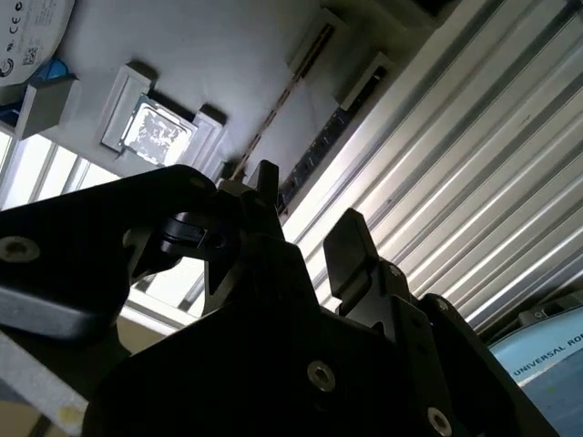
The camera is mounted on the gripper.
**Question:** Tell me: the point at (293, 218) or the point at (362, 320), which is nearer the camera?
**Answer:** the point at (362, 320)

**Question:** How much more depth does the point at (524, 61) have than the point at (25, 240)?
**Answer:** 6.0 inches

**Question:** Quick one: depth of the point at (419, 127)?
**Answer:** 9.3 inches

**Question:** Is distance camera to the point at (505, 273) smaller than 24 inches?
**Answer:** yes

